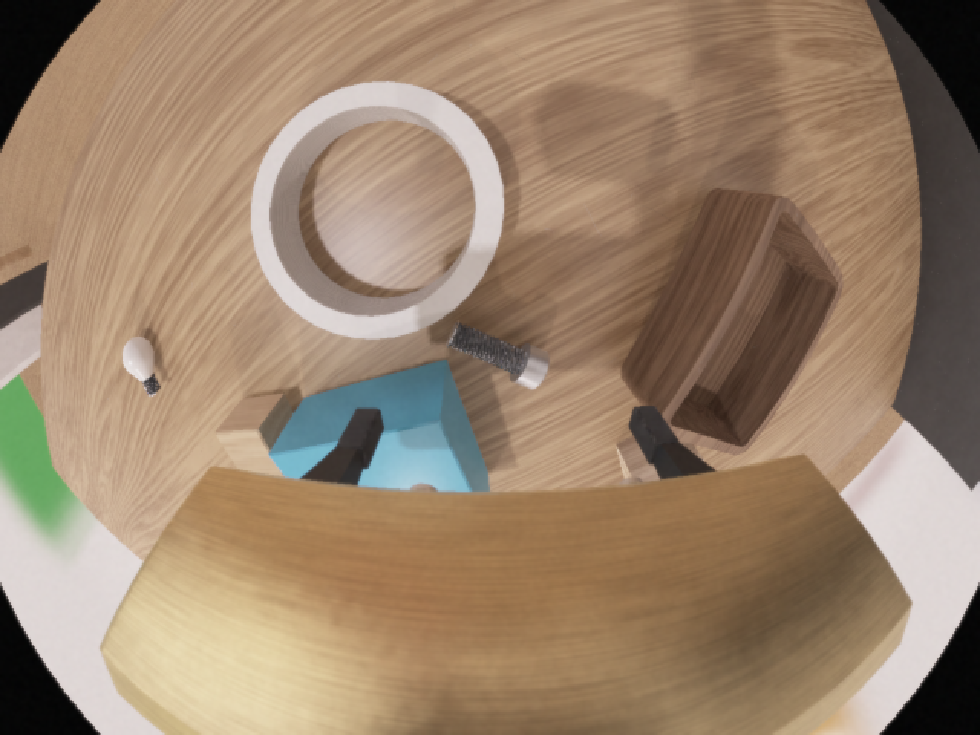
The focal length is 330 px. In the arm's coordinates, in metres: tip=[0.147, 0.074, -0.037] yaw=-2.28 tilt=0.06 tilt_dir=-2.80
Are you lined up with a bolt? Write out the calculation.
Bolt: pixel (503, 354)
Where the gripper would land: (498, 359)
Offset right in the picture ≈ 0.002 m
Offset up in the picture ≈ 0.003 m
Picture right, in the arm's axes = (cos(yaw), sin(yaw)) = (cos(-2.28), sin(-2.28)) = (-0.651, -0.759)
Picture up, in the arm's axes = (-sin(yaw), cos(yaw)) = (0.759, -0.651)
Move = offset right * picture right + offset up * picture up = 0.002 * (-0.651, -0.759) + 0.003 * (0.759, -0.651) = (0.001, -0.003) m
Goal = tip + move = (0.147, 0.074) + (0.001, -0.003) = (0.148, 0.071) m
Distance to move = sqrt(0.001^2 + (-0.003)^2) = 0.003 m
Lined up (within 0.02 m)? 0.003 < 0.02, so yes
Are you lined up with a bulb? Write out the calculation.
Bulb: pixel (141, 363)
Where the gripper would land: (498, 359)
Offset right in the picture ≈ -0.214 m
Offset up in the picture ≈ 0.008 m
Picture right, in the arm's axes = (cos(yaw), sin(yaw)) = (cos(-2.28), sin(-2.28)) = (-0.651, -0.759)
Picture up, in the arm's axes = (-sin(yaw), cos(yaw)) = (0.759, -0.651)
Move = offset right * picture right + offset up * picture up = -0.214 * (-0.651, -0.759) + 0.008 * (0.759, -0.651) = (0.145, 0.157) m
Goal = tip + move = (0.147, 0.074) + (0.145, 0.157) = (0.292, 0.231) m
Distance to move = sqrt(0.145^2 + 0.157^2) = 0.214 m
Lined up (within 0.02 m)? 0.214 >= 0.02, so no
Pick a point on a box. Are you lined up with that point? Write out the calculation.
Box: pixel (405, 440)
Where the gripper would land: (498, 359)
Offset right in the picture ≈ -0.037 m
Offset up in the picture ≈ -0.014 m
Picture right, in the arm's axes = (cos(yaw), sin(yaw)) = (cos(-2.28), sin(-2.28)) = (-0.651, -0.759)
Picture up, in the arm's axes = (-sin(yaw), cos(yaw)) = (0.759, -0.651)
Move = offset right * picture right + offset up * picture up = -0.037 * (-0.651, -0.759) + (-0.014) * (0.759, -0.651) = (0.013, 0.037) m
Goal = tip + move = (0.147, 0.074) + (0.013, 0.037) = (0.160, 0.111) m
Distance to move = sqrt(0.013^2 + 0.037^2) = 0.039 m
Lined up (within 0.02 m)? 0.039 >= 0.02, so no
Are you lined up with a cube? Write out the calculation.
Cube: pixel (254, 432)
Where the gripper would land: (498, 359)
Offset right in the picture ≈ -0.116 m
Offset up in the picture ≈ -0.024 m
Picture right, in the arm's axes = (cos(yaw), sin(yaw)) = (cos(-2.28), sin(-2.28)) = (-0.651, -0.759)
Picture up, in the arm's axes = (-sin(yaw), cos(yaw)) = (0.759, -0.651)
Move = offset right * picture right + offset up * picture up = -0.116 * (-0.651, -0.759) + (-0.024) * (0.759, -0.651) = (0.057, 0.104) m
Goal = tip + move = (0.147, 0.074) + (0.057, 0.104) = (0.204, 0.178) m
Distance to move = sqrt(0.057^2 + 0.104^2) = 0.119 m
Lined up (within 0.02 m)? 0.119 >= 0.02, so no
